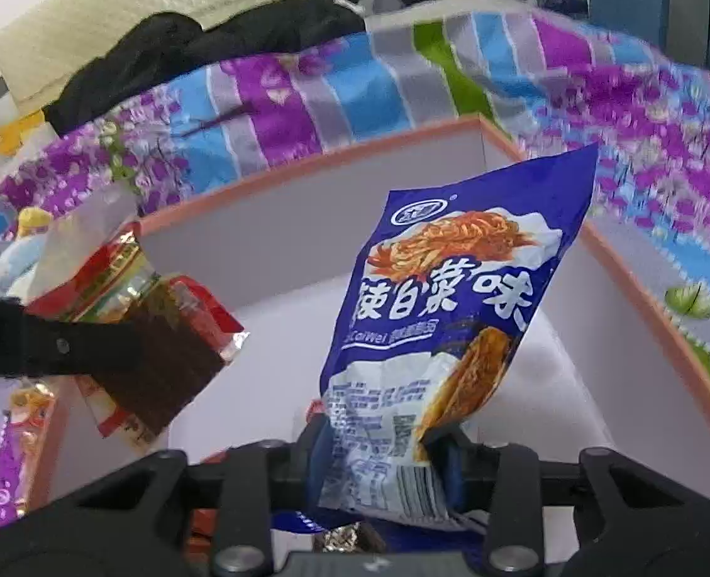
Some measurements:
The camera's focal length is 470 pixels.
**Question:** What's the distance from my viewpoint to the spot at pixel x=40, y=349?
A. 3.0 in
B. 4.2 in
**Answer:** B

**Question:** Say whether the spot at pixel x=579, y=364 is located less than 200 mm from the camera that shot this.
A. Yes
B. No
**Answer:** B

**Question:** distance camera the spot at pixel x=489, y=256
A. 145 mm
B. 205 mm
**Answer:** A

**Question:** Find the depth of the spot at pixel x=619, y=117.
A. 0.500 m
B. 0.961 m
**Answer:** A

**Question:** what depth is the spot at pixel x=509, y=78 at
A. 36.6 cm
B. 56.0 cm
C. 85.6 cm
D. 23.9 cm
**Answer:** B

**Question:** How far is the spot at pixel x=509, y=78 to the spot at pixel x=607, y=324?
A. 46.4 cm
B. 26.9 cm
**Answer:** A

